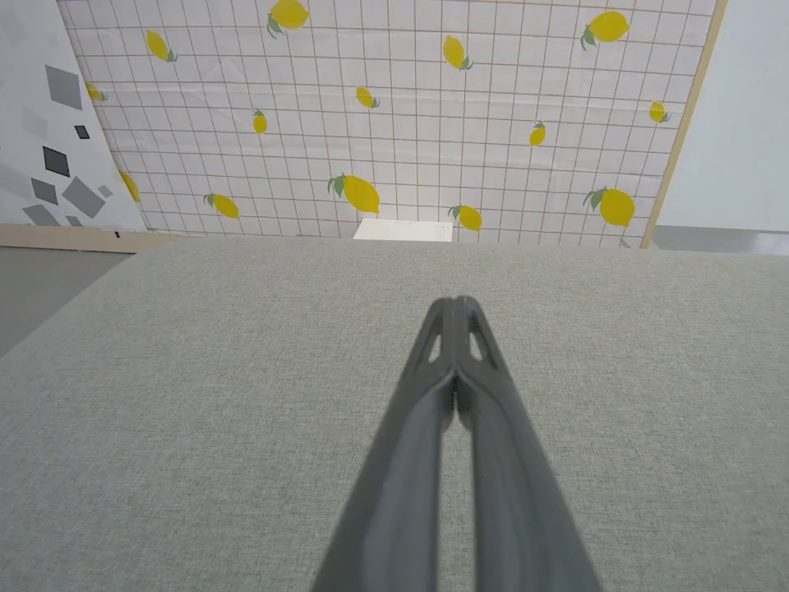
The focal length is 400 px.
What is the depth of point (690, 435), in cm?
23.7
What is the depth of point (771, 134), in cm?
95.9
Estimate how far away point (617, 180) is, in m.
0.888
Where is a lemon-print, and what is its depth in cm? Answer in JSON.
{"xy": [362, 196], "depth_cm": 95.4}
